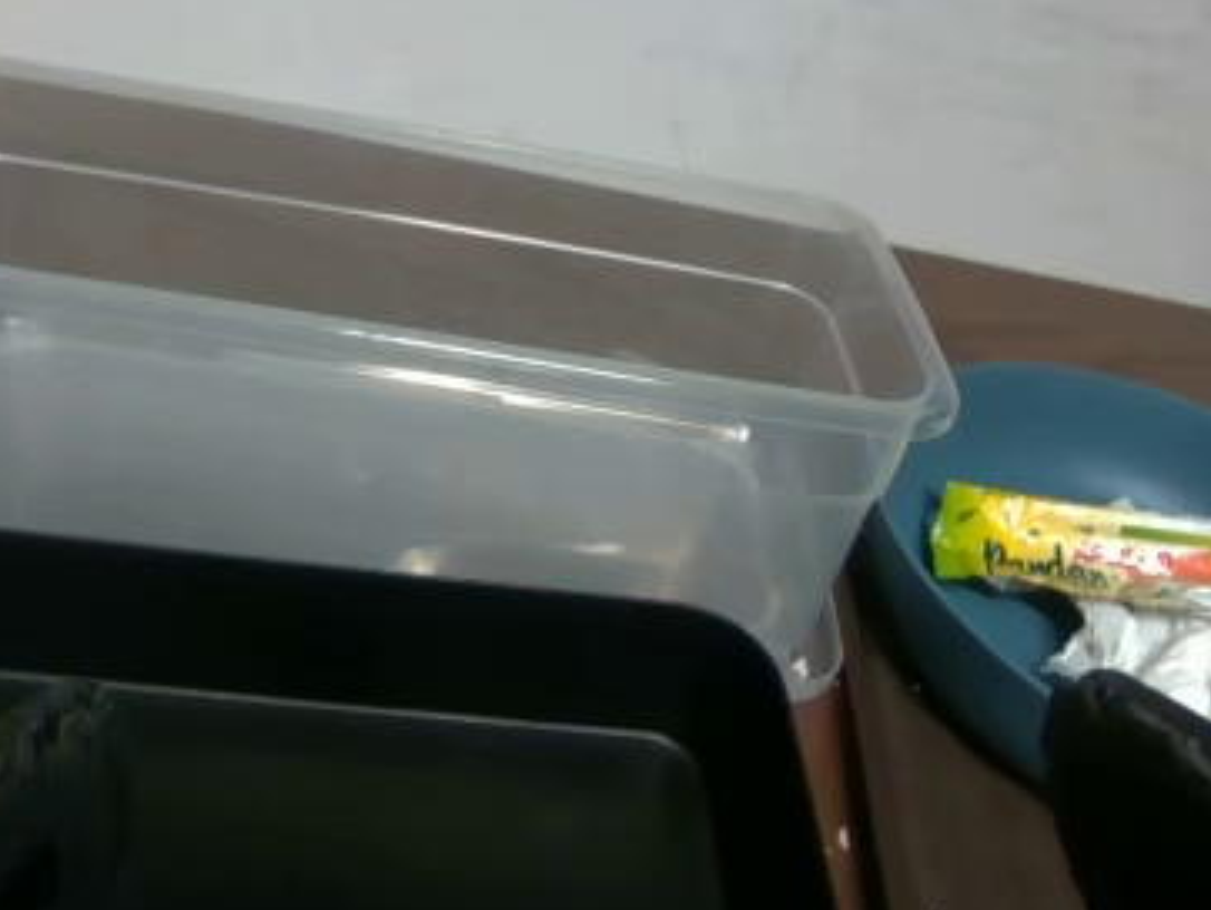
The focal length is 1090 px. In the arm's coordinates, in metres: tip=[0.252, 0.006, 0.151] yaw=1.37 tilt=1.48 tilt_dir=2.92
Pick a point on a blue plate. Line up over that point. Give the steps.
Blue plate: at (1065, 433)
Where the gripper would land: below the image
Error right in the image ≈ 0.217 m
Error up in the image ≈ 0.278 m
Image right, in the arm's axes = (cos(yaw), sin(yaw)) = (cos(1.37), sin(1.37)) = (0.199, 0.980)
Image up, in the arm's axes = (-sin(yaw), cos(yaw)) = (-0.980, 0.199)
Move = error right × image right + error up × image up = 0.217 × (0.199, 0.980) + 0.278 × (-0.980, 0.199) = (-0.229, 0.268) m
New position = tip + move = (0.252, 0.006) + (-0.229, 0.268) = (0.023, 0.274) m
Length of the move = √((-0.229)² + 0.268²) = 0.353 m
Lined up before moving (within 0.02 m)? 0.353 ≥ 0.02, so no
